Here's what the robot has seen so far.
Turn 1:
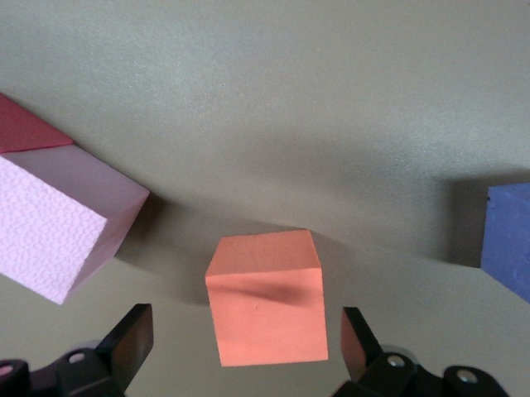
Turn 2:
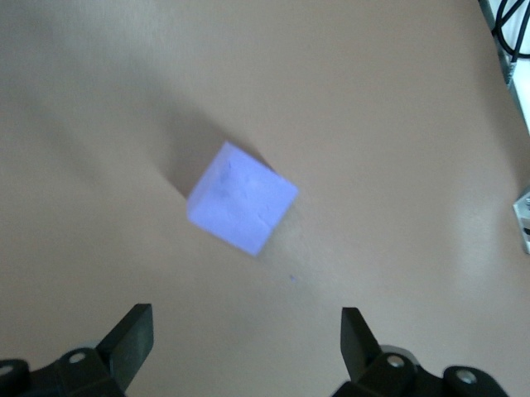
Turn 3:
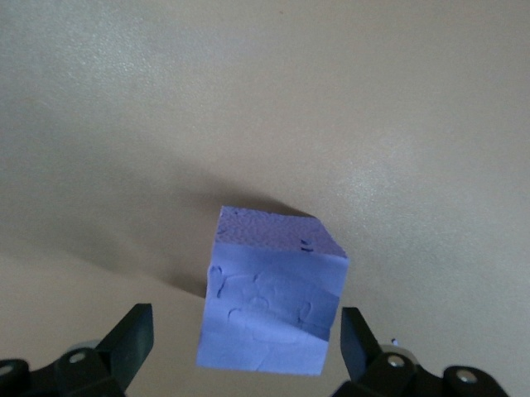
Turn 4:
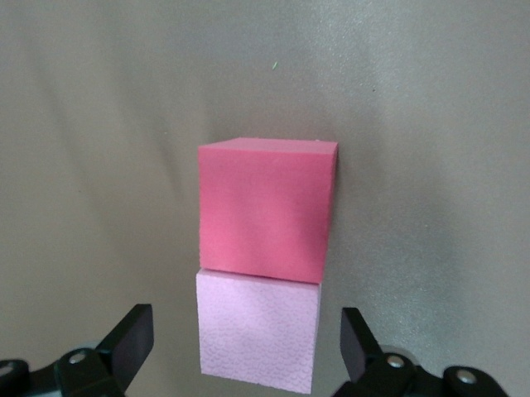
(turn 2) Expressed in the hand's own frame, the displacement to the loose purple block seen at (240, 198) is zero inches to the left, two inches up and three inches forward.
